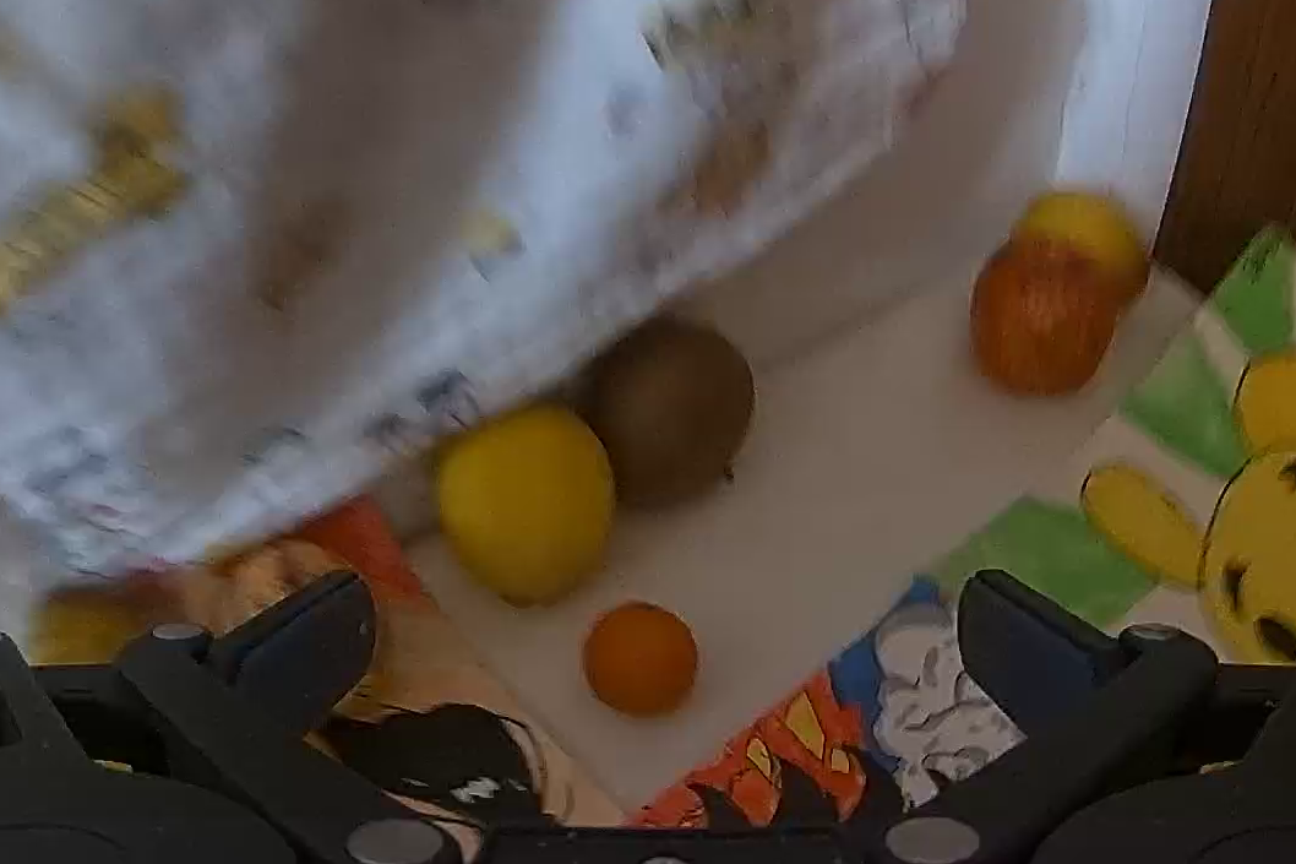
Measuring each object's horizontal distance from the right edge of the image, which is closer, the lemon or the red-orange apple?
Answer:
the red-orange apple
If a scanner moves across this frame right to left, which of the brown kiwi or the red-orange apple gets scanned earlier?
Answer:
the red-orange apple
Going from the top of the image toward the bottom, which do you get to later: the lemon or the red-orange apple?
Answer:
the lemon
